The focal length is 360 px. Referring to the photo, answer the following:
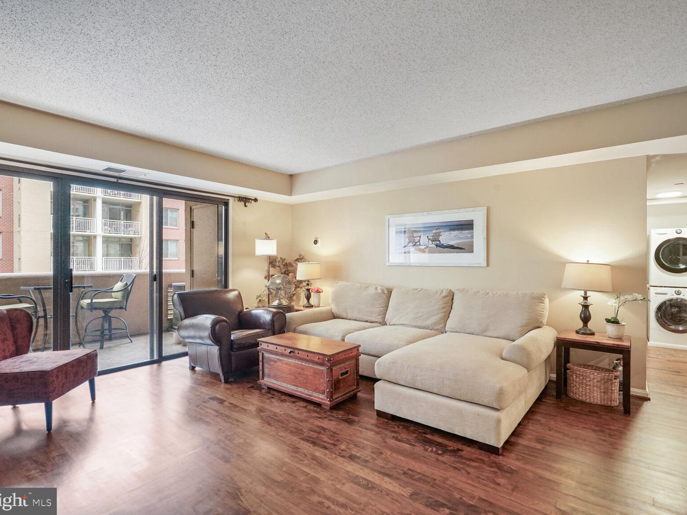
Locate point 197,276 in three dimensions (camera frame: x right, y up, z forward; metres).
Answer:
(-1.95, -0.26, 4.91)

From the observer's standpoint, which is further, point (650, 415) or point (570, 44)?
point (650, 415)

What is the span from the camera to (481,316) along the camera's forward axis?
3.44 m

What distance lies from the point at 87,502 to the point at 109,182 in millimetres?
3234

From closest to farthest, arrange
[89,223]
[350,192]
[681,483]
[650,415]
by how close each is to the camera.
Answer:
[681,483], [650,415], [89,223], [350,192]

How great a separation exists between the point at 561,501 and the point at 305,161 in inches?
156

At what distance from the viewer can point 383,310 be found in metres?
4.29

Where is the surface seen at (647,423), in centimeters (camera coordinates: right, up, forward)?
(225, -123, 253)

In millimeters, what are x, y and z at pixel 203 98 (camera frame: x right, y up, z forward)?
(-1048, 1198, 2736)

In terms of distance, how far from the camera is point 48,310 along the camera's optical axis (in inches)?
143

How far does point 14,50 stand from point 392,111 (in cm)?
240

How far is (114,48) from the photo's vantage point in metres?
2.08

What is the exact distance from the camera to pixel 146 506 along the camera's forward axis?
1.79 metres

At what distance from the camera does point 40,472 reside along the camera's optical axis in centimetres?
211

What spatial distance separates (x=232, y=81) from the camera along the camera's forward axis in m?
2.45

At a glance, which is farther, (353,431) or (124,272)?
(124,272)

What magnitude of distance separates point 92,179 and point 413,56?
356 centimetres

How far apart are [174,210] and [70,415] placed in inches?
98.1

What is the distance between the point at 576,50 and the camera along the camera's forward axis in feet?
6.49

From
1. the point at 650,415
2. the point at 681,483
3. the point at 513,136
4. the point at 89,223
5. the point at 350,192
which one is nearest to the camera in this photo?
the point at 681,483

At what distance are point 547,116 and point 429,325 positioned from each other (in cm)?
226

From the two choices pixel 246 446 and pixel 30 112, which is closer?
pixel 246 446

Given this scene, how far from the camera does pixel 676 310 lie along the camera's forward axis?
469 centimetres
